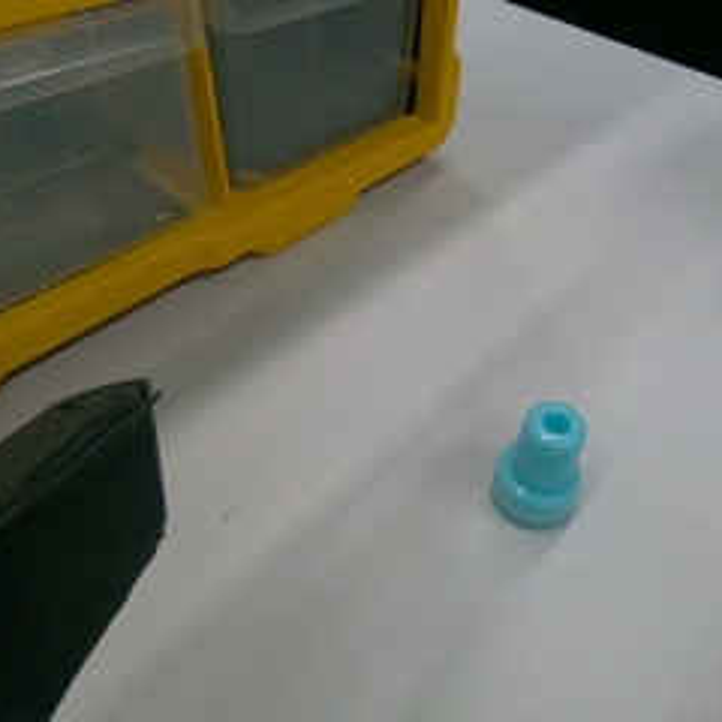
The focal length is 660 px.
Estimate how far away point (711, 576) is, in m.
0.192
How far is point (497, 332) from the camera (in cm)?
25.7
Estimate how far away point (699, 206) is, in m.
0.330
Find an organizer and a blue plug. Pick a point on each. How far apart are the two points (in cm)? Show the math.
Organizer: pixel (43, 154), depth: about 19.6 cm
Blue plug: pixel (533, 473), depth: about 18.6 cm
Difference in the image plane: about 17.4 cm
Depth difference = 19.6 - 18.6 = 1.0 cm
Total distance = sqrt(difference in the image plane^2 + depth difference^2) = sqrt(17.4^2 + 1.0^2) = 17.4 cm
